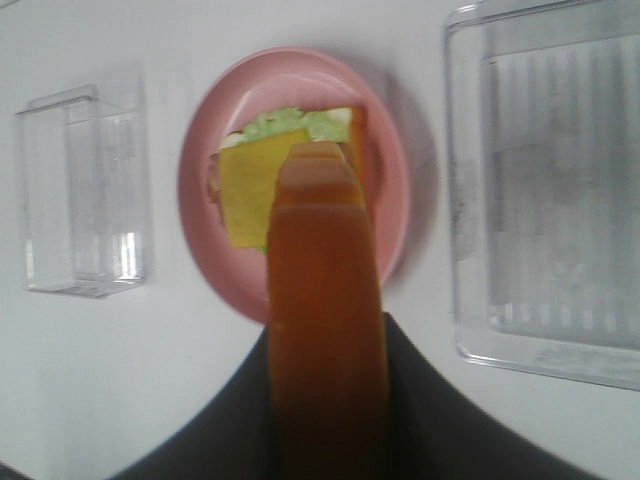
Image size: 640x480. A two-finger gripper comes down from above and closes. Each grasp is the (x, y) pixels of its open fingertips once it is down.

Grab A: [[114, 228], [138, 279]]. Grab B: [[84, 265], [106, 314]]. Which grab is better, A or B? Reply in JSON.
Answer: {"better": "B", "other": "misses"}

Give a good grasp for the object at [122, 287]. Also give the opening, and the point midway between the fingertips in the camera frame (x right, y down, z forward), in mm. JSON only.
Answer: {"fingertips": [[93, 277], [94, 302]], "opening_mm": 25, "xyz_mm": [-227, 69, 507]}

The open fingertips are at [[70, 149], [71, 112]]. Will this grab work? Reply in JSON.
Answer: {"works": false, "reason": "finger_hits_object"}

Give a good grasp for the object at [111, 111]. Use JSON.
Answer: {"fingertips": [[78, 89], [78, 128]]}

